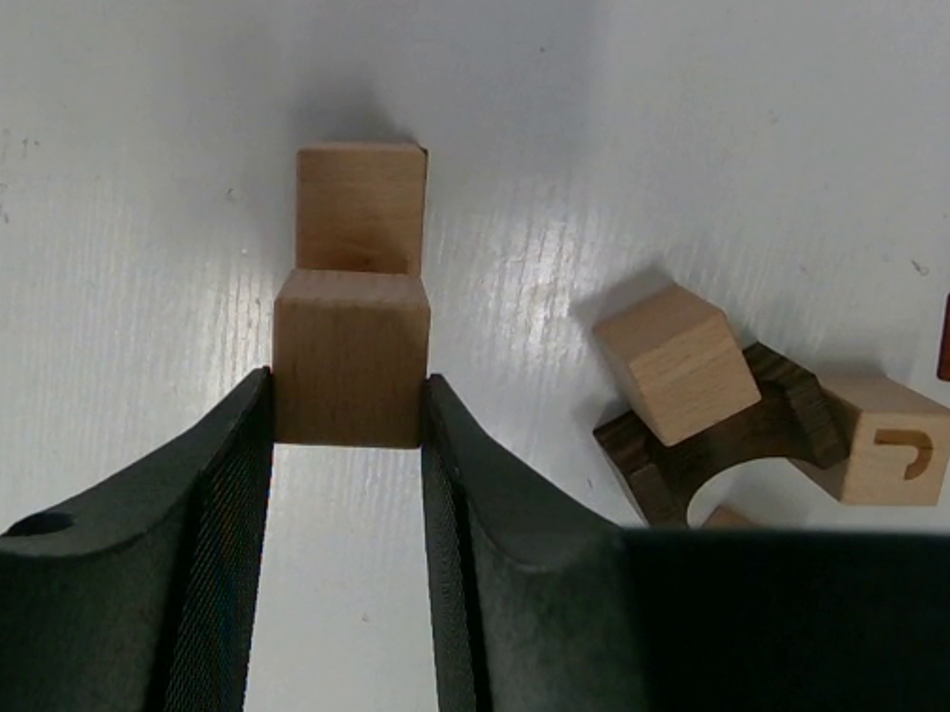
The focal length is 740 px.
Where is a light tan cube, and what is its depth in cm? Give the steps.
Position in the image: (684, 376)
Opposite edges: (646, 301), (710, 425)
Span in pixels = √((710 - 646)² + (425 - 301)²) = 140 px
True span ≈ 3.9 cm
Depth = focal length × true span / span in pixels = 740 × 3.9 / 140 = 20.6 cm
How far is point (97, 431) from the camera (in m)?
0.231
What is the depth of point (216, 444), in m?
0.102
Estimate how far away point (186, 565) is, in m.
0.077
